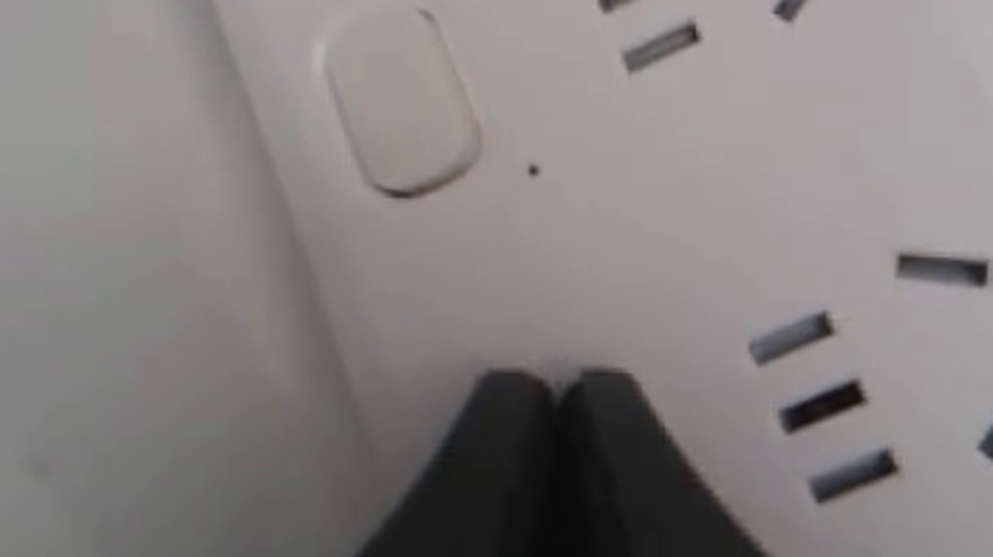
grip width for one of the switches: 1.2 centimetres
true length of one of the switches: 1.8 centimetres
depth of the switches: 13.3 centimetres
